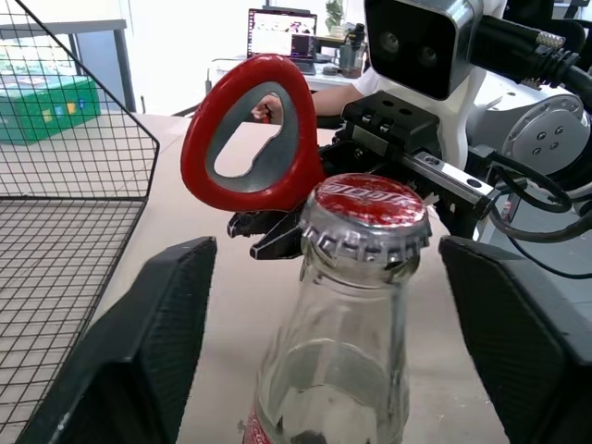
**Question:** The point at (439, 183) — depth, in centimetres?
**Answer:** 14.7 centimetres

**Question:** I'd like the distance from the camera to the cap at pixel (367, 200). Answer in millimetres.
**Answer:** 108 millimetres

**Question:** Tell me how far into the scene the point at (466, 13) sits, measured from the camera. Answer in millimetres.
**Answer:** 128 millimetres

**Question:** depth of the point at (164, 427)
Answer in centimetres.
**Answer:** 6.7 centimetres

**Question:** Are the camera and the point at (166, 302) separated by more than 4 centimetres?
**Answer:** Yep

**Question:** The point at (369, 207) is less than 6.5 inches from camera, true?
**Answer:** Yep

